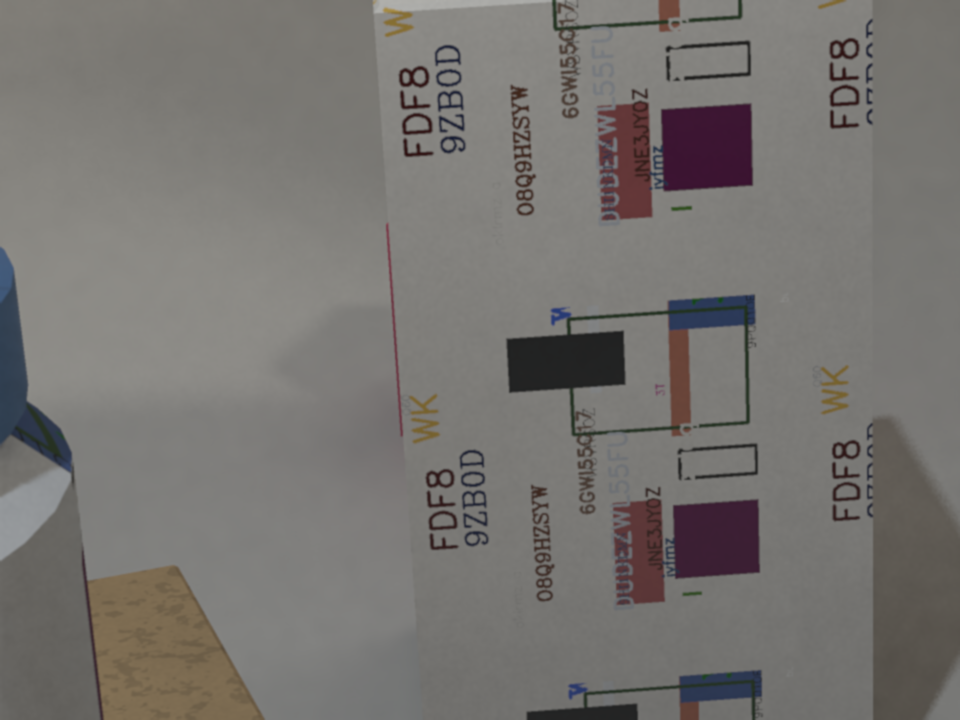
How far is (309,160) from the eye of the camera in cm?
71.4

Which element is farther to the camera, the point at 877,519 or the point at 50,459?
the point at 877,519

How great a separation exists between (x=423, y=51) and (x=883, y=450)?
19.8cm

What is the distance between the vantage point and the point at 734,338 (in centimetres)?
31.9

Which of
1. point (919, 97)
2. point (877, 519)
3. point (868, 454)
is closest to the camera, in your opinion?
point (868, 454)

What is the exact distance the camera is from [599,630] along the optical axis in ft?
1.09

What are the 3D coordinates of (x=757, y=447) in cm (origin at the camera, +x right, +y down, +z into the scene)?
(3.7, 1.2, 32.4)

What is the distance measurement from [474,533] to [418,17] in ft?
0.23

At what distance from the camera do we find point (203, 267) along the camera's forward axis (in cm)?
61.6

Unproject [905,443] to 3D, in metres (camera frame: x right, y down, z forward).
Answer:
(0.084, 0.016, 0.475)

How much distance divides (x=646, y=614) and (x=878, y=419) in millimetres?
169

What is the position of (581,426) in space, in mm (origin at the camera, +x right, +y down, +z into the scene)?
(14, 9, 322)

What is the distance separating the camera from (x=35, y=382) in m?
0.54

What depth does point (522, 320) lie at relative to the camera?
0.32 metres

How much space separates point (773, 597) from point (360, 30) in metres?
0.59

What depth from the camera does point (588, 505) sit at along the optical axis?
0.33 m

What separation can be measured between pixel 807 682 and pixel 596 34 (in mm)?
97

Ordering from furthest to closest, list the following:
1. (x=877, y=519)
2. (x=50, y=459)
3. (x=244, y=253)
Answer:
1. (x=244, y=253)
2. (x=877, y=519)
3. (x=50, y=459)

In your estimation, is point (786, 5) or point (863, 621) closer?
point (786, 5)

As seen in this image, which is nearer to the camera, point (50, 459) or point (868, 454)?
point (50, 459)

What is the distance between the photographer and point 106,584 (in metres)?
0.34

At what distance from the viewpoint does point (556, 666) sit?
333mm
